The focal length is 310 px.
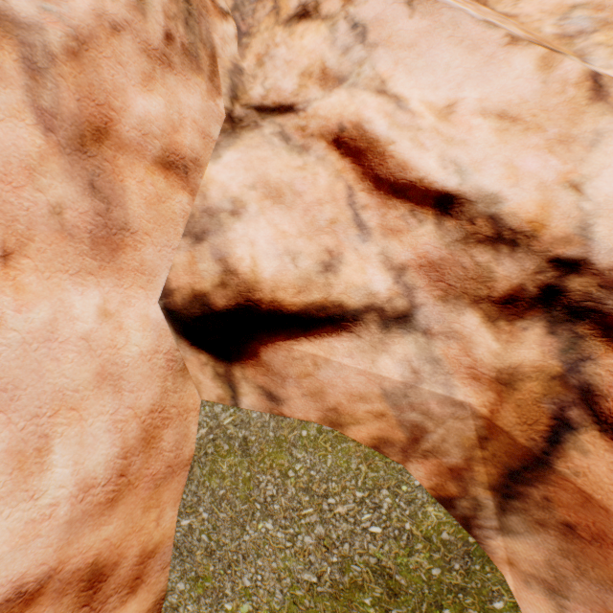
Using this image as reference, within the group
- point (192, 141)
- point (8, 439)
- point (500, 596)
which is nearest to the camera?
point (8, 439)

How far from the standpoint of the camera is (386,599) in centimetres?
251

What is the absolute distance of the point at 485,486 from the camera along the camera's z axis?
2.38 meters

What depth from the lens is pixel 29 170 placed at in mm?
2287

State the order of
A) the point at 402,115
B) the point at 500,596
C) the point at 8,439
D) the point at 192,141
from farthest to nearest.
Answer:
the point at 192,141 > the point at 402,115 > the point at 500,596 > the point at 8,439

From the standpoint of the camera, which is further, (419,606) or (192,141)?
(192,141)

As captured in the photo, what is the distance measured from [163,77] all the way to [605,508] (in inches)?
206

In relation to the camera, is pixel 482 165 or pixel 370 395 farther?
pixel 482 165

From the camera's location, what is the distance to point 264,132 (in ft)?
12.5

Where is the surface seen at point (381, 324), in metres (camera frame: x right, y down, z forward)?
(0.65, 0.15, 2.64)

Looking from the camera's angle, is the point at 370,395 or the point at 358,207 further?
the point at 358,207

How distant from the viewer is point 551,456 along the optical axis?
6.68 ft

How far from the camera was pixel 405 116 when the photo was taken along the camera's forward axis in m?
3.25

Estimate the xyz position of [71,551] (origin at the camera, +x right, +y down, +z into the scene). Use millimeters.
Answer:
(-1701, 1770, 2217)

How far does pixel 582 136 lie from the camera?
2592 millimetres

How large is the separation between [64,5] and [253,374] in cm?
362

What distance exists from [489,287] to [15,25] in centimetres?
424

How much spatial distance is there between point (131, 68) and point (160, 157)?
868 millimetres

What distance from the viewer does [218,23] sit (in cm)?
414

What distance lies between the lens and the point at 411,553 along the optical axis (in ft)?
8.14

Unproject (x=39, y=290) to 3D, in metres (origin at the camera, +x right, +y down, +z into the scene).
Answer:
(-1.95, -0.12, 2.24)

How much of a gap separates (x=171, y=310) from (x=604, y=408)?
337cm

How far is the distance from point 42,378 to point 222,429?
1.51 m
